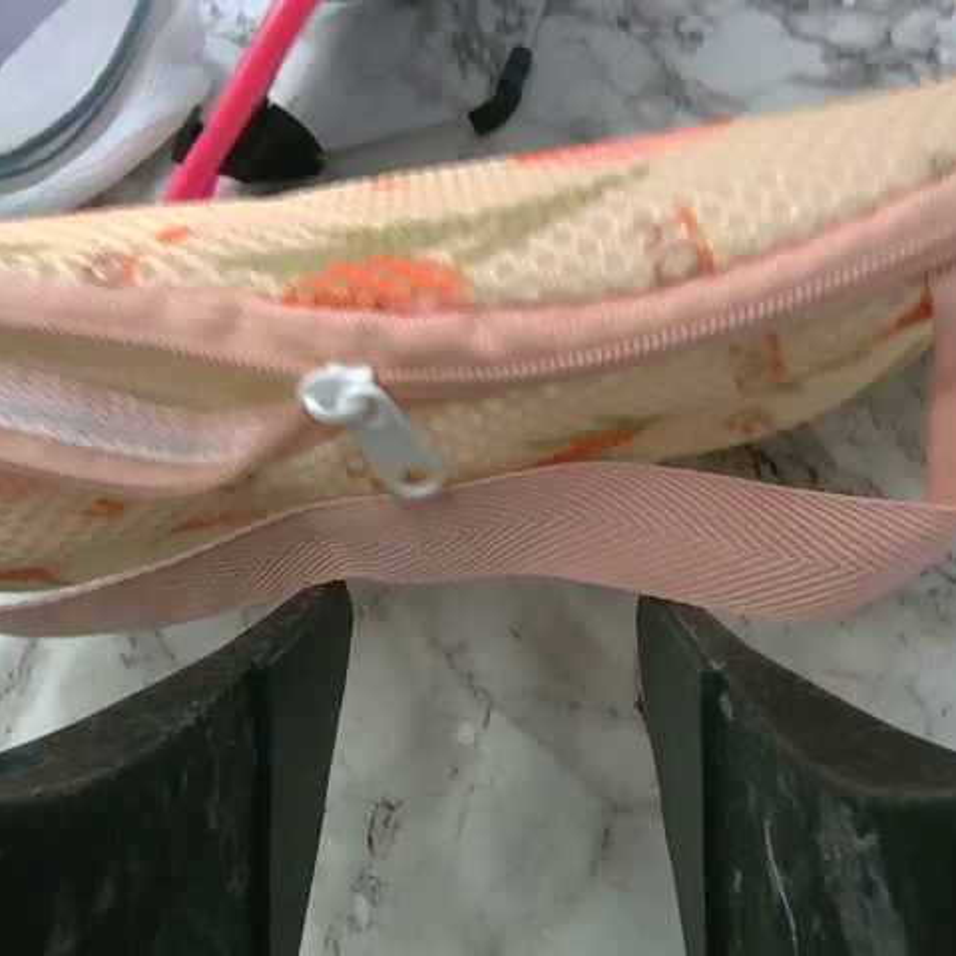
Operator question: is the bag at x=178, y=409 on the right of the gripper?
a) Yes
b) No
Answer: b)
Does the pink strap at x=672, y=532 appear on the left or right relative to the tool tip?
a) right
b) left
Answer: a)
